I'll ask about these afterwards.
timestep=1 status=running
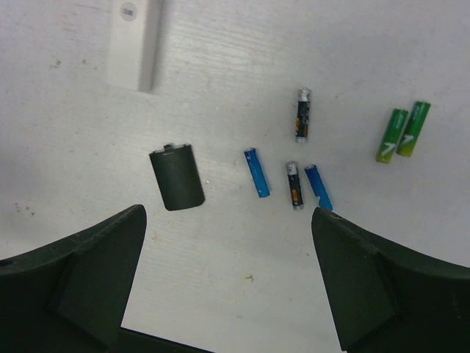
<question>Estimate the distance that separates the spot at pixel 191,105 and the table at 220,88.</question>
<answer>The segment joining the spot at pixel 191,105 and the table at 220,88 has a length of 1.2 in.</answer>
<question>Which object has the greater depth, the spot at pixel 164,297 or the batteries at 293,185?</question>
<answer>Comparing the spot at pixel 164,297 with the batteries at 293,185, the object at greater depth is the spot at pixel 164,297.</answer>
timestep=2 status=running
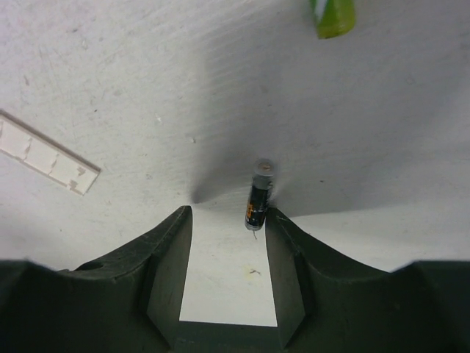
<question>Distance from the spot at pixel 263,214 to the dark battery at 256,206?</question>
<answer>The estimated distance from the spot at pixel 263,214 to the dark battery at 256,206 is 0.3 in.</answer>
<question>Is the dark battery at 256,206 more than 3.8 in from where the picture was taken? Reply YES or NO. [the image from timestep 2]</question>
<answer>YES</answer>
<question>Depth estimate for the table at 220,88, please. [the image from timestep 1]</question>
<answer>Looking through the camera, the table at 220,88 is about 9.3 in away.</answer>
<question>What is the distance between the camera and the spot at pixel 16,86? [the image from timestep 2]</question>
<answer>The spot at pixel 16,86 lies at roughly 4.7 in from the camera.</answer>
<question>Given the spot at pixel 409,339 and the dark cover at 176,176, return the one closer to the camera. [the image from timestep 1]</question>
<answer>Measured from the camera, the closer of the spot at pixel 409,339 and the dark cover at 176,176 is the spot at pixel 409,339.</answer>
